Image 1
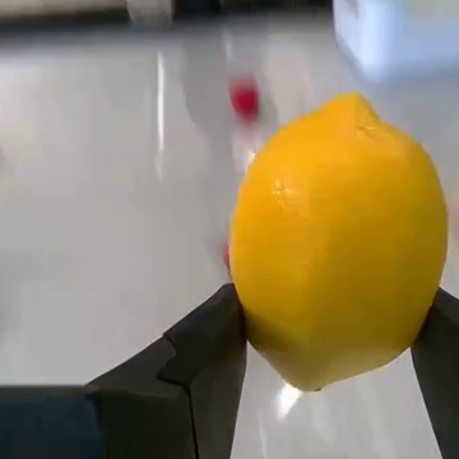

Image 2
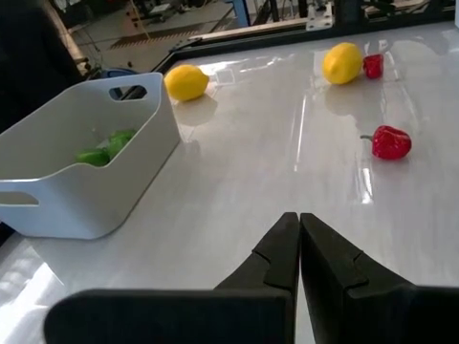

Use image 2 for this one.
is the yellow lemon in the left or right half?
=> Right
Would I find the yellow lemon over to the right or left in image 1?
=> Right
